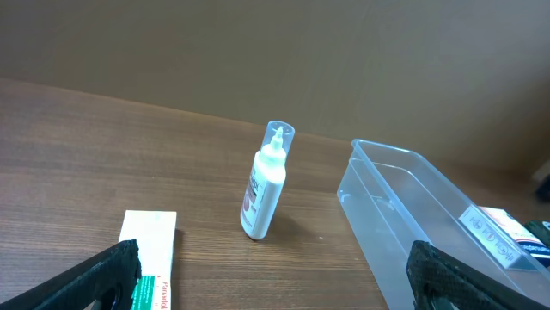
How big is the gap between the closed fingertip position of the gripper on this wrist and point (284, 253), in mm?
245

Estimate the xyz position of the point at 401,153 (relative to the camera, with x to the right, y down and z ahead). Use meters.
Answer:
(0.206, -0.003, 0.457)

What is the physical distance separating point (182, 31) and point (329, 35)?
275 millimetres

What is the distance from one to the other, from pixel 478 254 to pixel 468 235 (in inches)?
0.96

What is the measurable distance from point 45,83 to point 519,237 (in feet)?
2.819

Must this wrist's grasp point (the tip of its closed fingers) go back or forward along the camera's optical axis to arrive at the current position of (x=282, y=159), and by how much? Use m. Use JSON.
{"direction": "forward", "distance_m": 0.199}

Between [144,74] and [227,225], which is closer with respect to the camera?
[227,225]

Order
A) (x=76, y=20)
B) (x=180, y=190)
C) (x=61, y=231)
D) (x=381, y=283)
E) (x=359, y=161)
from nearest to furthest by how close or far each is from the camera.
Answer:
1. (x=61, y=231)
2. (x=381, y=283)
3. (x=180, y=190)
4. (x=359, y=161)
5. (x=76, y=20)

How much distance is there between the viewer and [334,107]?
627 mm

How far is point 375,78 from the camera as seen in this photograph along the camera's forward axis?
0.602 meters

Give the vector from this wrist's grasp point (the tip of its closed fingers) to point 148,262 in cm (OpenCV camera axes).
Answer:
(-10.8, 5.6, 14.0)

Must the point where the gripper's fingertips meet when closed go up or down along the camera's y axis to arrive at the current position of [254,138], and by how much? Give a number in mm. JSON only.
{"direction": "up", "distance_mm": 69}

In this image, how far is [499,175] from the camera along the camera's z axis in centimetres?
79.4

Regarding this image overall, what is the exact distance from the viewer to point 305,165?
1.723ft

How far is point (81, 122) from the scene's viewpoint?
1.450 ft

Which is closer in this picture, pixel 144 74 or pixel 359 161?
pixel 359 161

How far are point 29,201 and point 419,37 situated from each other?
68.3 centimetres

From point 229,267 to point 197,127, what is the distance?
1.022ft

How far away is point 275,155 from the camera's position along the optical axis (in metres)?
0.287

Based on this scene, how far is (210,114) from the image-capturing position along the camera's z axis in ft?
1.951

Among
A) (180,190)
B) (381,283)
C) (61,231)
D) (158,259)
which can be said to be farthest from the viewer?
(180,190)

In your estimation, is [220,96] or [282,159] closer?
[282,159]

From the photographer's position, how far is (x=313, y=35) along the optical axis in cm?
53.6

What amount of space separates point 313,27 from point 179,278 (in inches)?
18.70

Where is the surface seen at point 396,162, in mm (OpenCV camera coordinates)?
(200, 11, 463)

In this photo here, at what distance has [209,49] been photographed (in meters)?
0.523

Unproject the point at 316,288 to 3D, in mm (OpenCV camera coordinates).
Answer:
(43, 142, 296)
